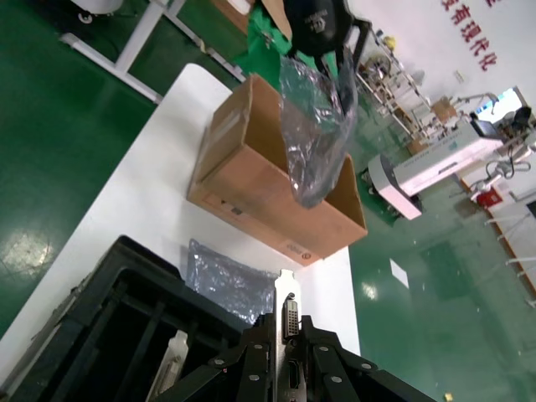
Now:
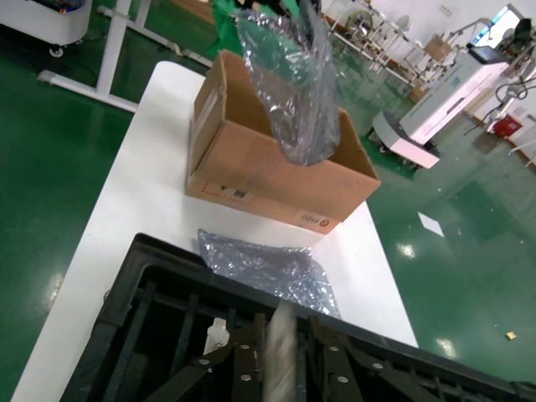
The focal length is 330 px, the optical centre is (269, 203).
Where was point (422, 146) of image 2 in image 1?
[409, 197]
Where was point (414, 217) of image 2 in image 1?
[385, 262]
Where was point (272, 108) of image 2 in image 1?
[291, 148]
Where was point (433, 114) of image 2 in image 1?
[426, 170]
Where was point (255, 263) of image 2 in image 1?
[235, 281]
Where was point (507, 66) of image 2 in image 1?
[501, 144]
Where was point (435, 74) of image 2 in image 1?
[436, 133]
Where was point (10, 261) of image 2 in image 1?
out of view
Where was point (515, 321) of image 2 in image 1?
[455, 383]
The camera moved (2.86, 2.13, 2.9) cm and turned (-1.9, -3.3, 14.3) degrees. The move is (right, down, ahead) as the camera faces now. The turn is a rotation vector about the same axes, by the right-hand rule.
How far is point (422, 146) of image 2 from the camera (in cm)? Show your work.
Match in image 1: (409, 197)
Lens distortion: small
With the camera's turn undone = (409, 197) rotated by (1.9, 3.3, -14.3) degrees = (425, 148)
Disparity in x = 425 − 422 = 3 px, too small to triangulate
Depth ≈ 318.9 cm
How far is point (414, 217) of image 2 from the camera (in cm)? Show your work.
Match in image 1: (385, 262)
Lens distortion: small
With the camera's turn undone = (385, 262) rotated by (1.9, 3.3, -14.3) degrees = (416, 219)
Disparity in x = 416 − 414 = 2 px, too small to triangulate
Depth ≈ 277.0 cm
